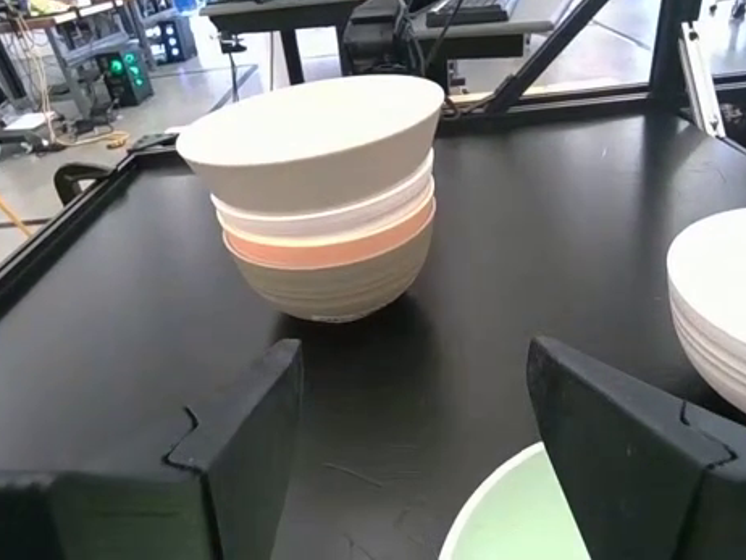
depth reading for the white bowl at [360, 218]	12.0 inches
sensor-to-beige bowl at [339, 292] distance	12.8 inches
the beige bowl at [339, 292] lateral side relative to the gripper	left
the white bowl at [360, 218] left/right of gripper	left
